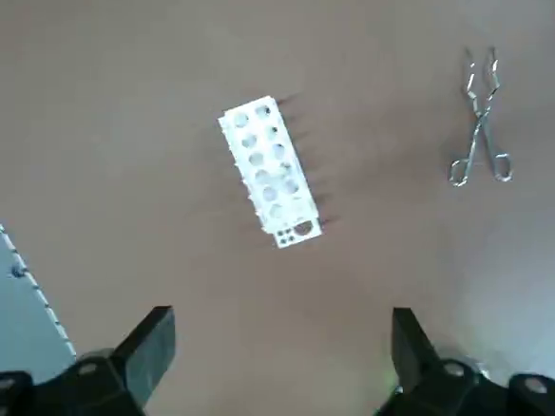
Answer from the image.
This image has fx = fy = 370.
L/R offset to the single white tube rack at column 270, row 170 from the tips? The lateral offset of the single white tube rack at column 270, row 170 from the gripper fingertips is 0.051 m to the left.
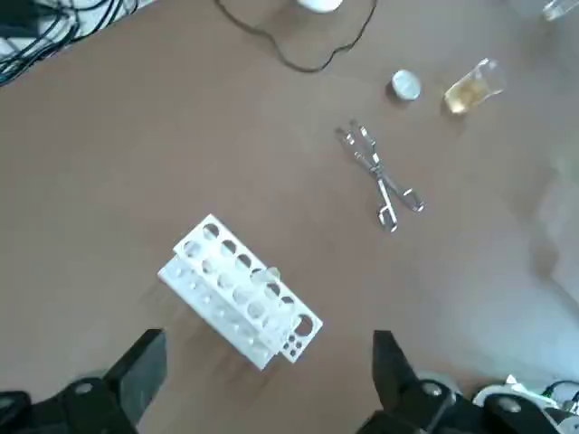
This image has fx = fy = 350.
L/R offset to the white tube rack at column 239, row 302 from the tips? The lateral offset of the white tube rack at column 239, row 302 from the gripper fingertips is 0.065 m to the left.
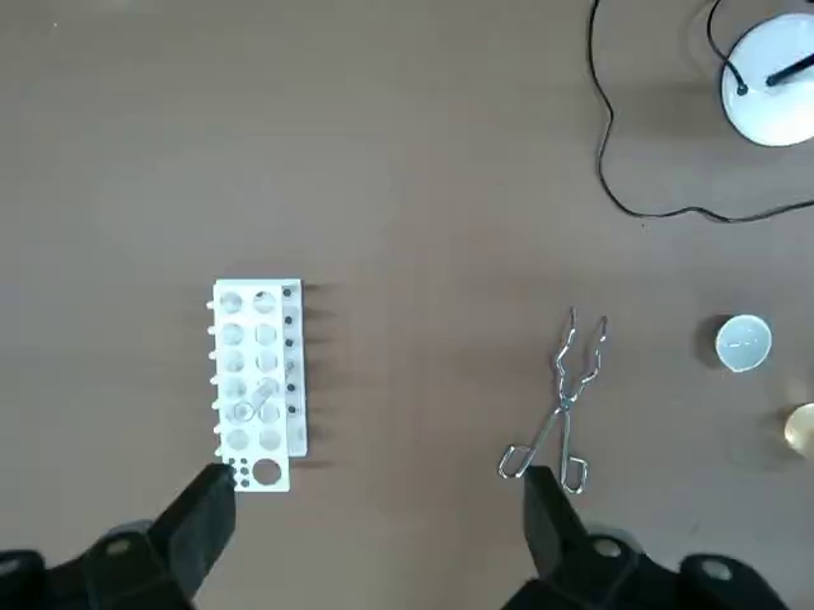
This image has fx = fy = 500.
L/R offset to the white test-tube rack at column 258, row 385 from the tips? The lateral offset of the white test-tube rack at column 258, row 385 from the gripper fingertips is 0.152 m to the left.
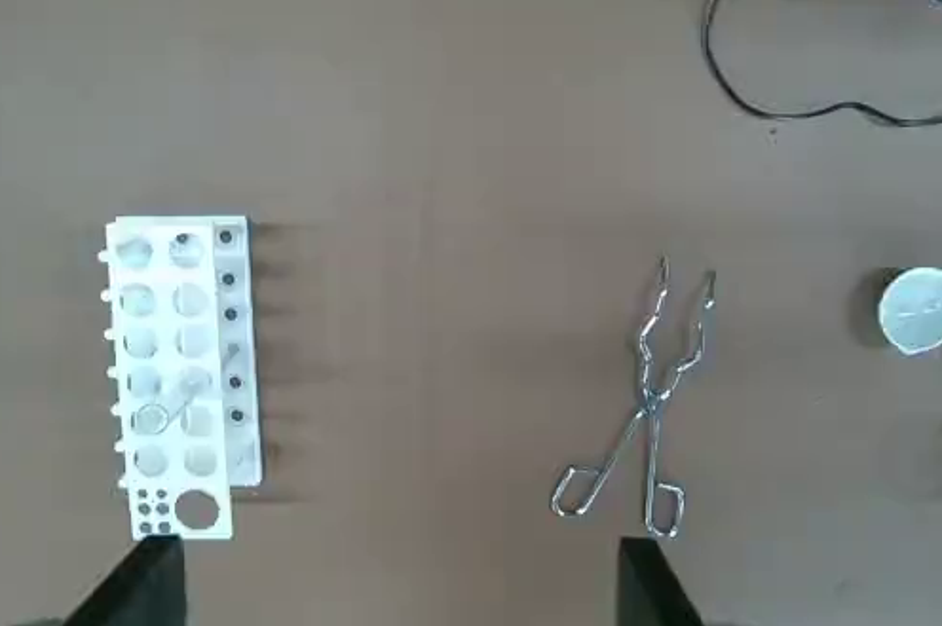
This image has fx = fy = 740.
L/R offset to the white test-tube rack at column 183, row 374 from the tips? The lateral offset of the white test-tube rack at column 183, row 374 from the gripper fingertips is 0.173 m to the left.
